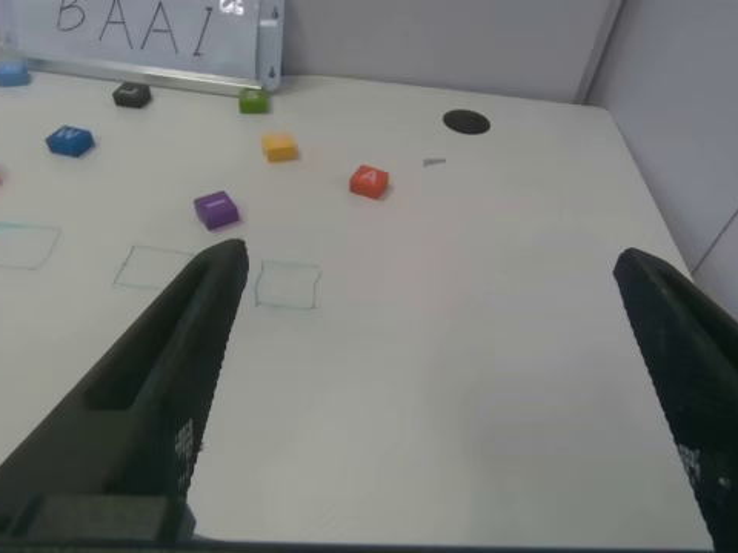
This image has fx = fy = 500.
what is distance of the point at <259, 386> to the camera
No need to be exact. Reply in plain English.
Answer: Depth: 35 centimeters.
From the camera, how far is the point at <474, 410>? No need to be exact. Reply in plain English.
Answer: The depth is 34 centimeters.
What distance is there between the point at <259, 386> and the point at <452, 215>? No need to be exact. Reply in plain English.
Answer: That's roughly 25 centimeters.
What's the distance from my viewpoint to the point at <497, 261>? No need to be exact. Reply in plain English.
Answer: 45 centimeters from the camera.
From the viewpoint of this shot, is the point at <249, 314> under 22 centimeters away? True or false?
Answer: false
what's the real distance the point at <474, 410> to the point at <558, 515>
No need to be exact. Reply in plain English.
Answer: About 8 centimeters, straight-line.
